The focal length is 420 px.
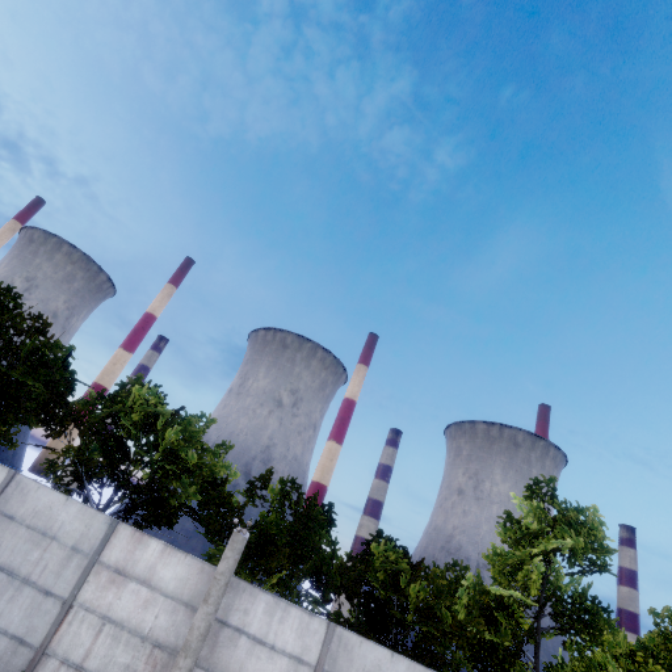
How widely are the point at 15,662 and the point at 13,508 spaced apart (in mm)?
3207

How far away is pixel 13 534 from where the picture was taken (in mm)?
9950

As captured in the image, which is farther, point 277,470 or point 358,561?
point 277,470

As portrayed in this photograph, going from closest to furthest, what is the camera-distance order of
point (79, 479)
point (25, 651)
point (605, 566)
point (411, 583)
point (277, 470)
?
1. point (25, 651)
2. point (411, 583)
3. point (605, 566)
4. point (79, 479)
5. point (277, 470)

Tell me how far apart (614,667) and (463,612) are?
411 centimetres

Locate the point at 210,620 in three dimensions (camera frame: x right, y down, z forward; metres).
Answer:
(-2.73, 6.08, 9.09)

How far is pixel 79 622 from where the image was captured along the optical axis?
9478 millimetres

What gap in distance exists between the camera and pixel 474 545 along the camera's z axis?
7777 centimetres

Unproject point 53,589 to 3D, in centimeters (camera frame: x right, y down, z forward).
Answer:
(-666, 594, 964)

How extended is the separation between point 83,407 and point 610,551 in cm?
1838

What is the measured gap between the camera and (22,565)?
9.73m

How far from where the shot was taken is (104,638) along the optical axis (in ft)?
31.0

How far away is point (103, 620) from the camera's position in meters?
9.58

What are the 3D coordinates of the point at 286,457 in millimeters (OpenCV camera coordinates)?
(-9489, 22303, 77757)

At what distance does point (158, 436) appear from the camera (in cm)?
1632

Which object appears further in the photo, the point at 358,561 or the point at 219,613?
the point at 358,561

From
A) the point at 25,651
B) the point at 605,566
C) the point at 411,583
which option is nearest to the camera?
the point at 25,651

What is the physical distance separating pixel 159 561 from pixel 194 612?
144 cm

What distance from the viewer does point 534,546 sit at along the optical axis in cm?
1489

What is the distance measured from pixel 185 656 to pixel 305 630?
2.83 meters

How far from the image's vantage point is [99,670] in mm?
9198

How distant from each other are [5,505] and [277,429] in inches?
2755

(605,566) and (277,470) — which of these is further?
(277,470)
